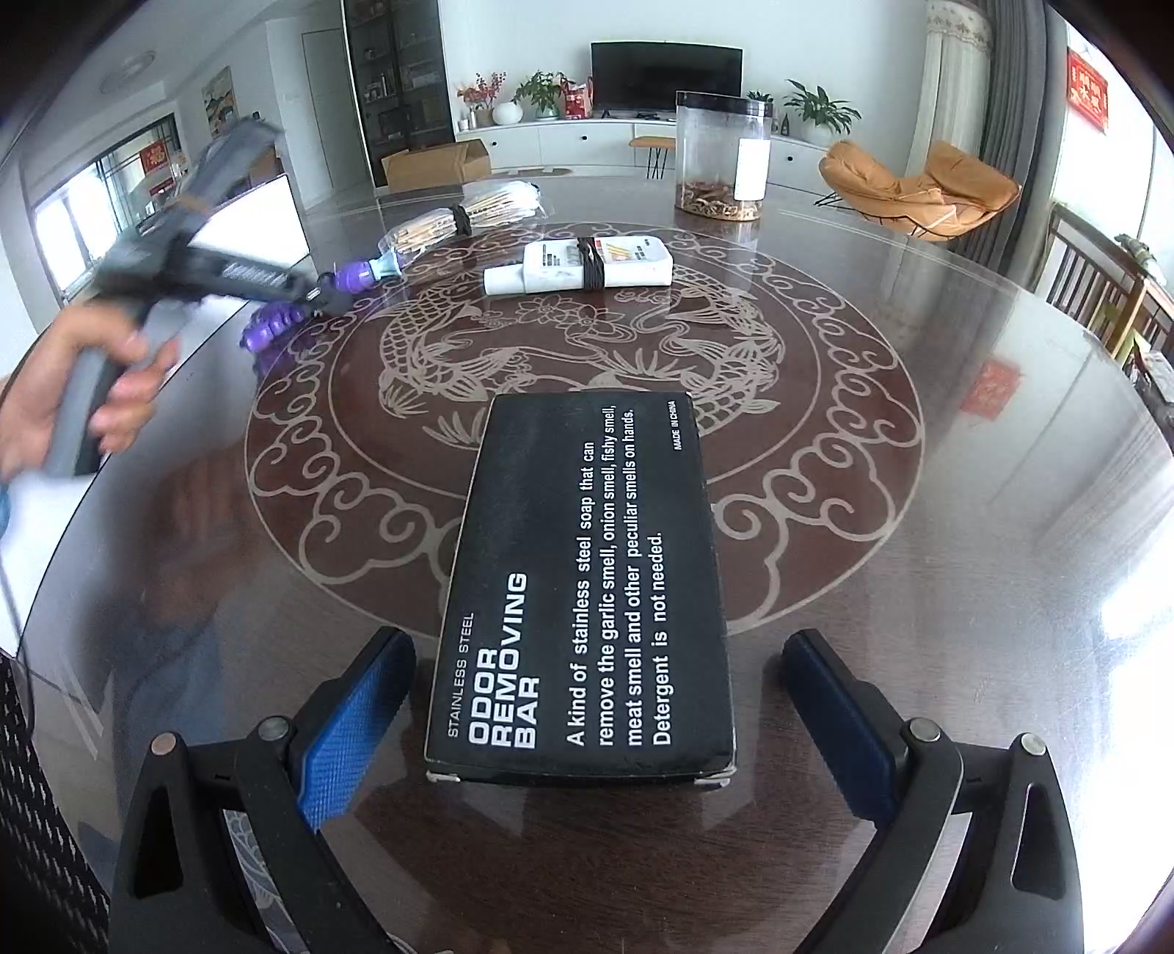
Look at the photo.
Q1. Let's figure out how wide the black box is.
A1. 6.3 cm

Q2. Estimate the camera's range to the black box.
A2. 10.2 cm

